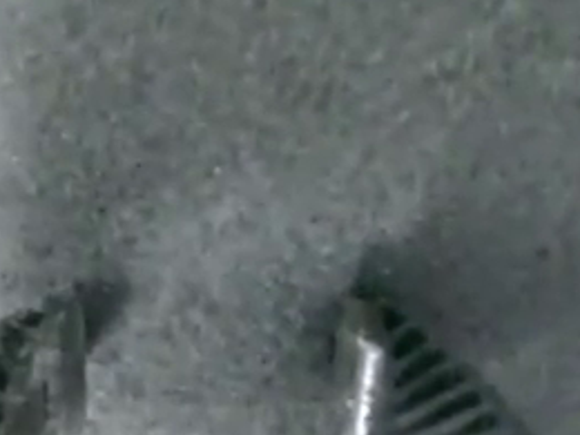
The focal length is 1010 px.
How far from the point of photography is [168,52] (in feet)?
0.359

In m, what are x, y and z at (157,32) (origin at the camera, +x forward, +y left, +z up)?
(0.109, 0.014, 0.020)

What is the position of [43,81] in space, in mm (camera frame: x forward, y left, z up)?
(110, 27, 15)

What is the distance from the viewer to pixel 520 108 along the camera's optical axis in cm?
11.3

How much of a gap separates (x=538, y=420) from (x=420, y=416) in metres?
0.034

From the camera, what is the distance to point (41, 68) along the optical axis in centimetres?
11.0

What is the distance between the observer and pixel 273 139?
0.373ft

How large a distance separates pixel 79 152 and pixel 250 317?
29mm

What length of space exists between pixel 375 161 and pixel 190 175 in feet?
0.068

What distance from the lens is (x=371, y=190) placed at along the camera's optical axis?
0.383 ft

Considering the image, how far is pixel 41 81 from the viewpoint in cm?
11.0

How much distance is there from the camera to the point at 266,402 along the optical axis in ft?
0.419

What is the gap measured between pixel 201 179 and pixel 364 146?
0.73 inches

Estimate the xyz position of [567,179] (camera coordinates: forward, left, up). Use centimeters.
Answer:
(11.7, -3.0, 0.4)

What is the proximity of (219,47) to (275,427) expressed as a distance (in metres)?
0.049

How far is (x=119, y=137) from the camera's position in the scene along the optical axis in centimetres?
11.3

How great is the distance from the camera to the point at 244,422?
12.9 centimetres
